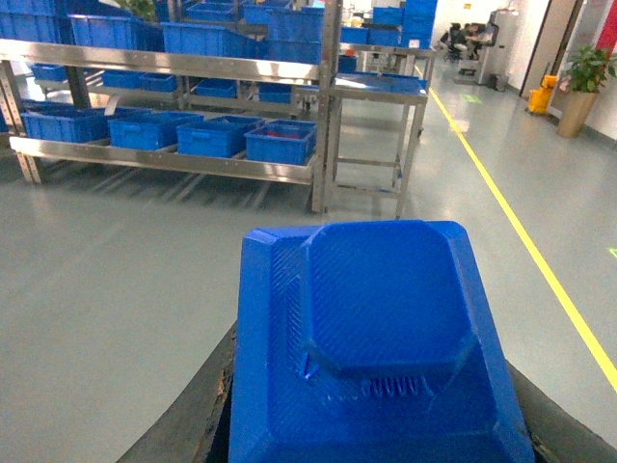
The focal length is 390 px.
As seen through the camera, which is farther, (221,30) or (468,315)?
(221,30)

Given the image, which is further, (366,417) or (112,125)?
(112,125)

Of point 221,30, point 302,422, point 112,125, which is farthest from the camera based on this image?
point 112,125

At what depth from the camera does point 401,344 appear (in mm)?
61

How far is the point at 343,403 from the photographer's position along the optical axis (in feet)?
0.204

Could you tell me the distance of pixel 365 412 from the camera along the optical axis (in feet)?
0.204

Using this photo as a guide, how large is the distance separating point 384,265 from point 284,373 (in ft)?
0.080

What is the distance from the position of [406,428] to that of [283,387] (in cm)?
2.0

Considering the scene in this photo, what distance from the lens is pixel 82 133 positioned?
2337mm

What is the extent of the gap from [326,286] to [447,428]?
0.096 feet

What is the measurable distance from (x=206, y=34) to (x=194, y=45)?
0.299ft

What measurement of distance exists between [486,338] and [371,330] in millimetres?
24

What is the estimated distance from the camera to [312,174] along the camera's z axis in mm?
2313

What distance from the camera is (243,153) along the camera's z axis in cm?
237.7

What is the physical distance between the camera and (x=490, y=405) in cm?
6.4

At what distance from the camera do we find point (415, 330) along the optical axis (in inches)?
2.44

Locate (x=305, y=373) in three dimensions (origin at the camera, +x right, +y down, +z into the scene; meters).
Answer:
(-0.002, 0.021, 0.063)

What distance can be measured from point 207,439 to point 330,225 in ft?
0.131

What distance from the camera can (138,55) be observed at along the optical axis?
6.579ft

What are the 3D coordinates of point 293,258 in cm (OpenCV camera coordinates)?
(-0.4, 0.3, 7.1)

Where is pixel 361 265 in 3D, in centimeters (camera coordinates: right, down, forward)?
(0.7, 0.4, 6.7)

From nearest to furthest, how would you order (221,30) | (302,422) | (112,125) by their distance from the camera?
(302,422)
(221,30)
(112,125)

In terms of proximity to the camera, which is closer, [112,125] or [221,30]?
[221,30]
